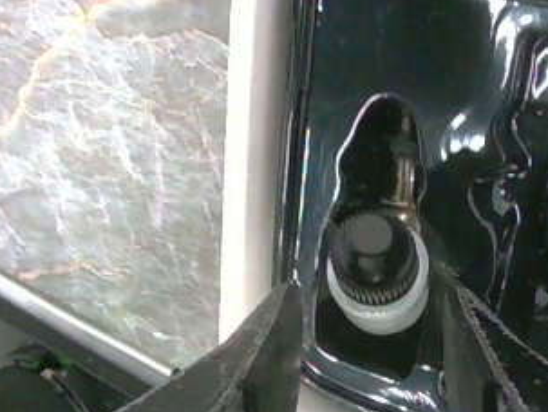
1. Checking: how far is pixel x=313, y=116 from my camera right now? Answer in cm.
It's roughly 14.7 centimetres from the lens.
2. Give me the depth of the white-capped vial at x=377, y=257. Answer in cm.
Around 14.0 centimetres.
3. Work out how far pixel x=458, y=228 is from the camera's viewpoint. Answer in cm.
13.6 centimetres from the camera.
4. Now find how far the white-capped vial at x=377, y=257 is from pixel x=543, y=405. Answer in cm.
Around 6.2 centimetres, point to point.
